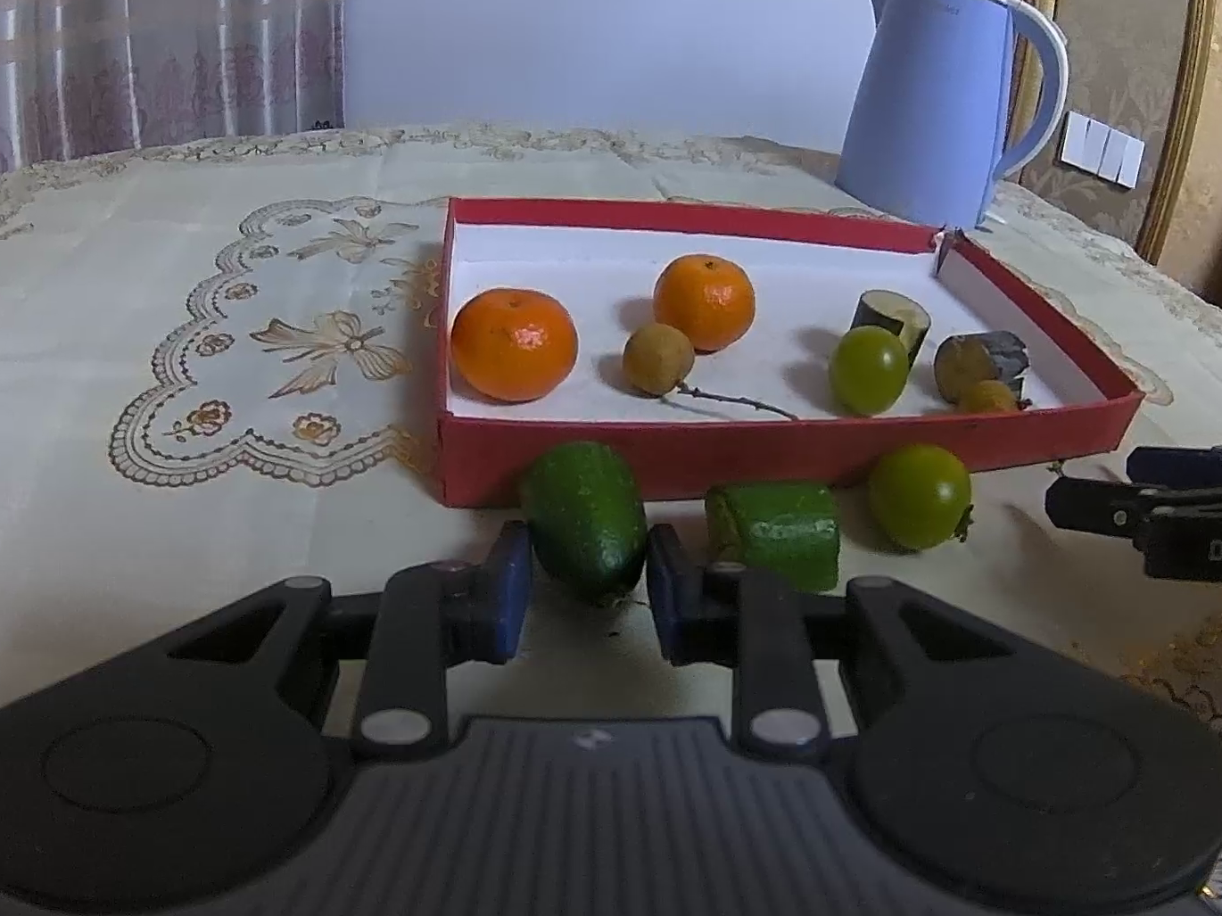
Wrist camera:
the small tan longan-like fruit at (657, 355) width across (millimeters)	26
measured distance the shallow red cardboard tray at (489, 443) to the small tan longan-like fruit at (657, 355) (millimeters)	85
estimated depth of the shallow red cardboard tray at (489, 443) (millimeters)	181
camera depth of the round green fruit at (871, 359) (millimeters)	244
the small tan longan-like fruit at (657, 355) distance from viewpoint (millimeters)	243
